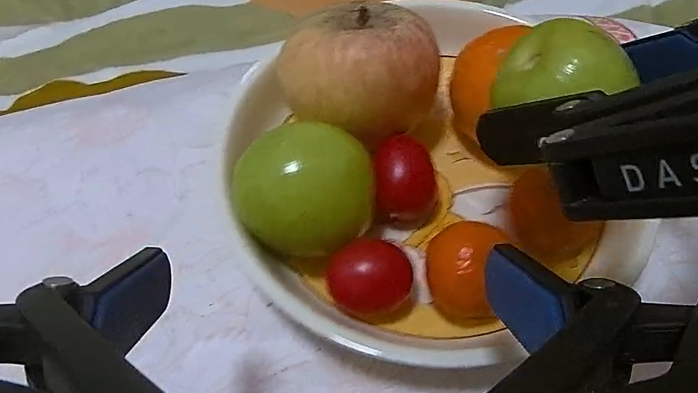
[request] Is the width of the tomato @ (368,276) small enough for fingers that open to 5 cm?
[reply] Yep.
[request] Should the orange fruit @ (458,251) be slid right or left to be centred horizontally, assuming the camera doesn't move?
[reply] Left.
[request] From the orange fruit @ (458,251), in which camera directions and by how much does the tomato @ (368,276) lie? Left/right, up/down, forward/back please. Round it.
[reply] Left: 3 cm / down: 1 cm / forward: 0 cm.
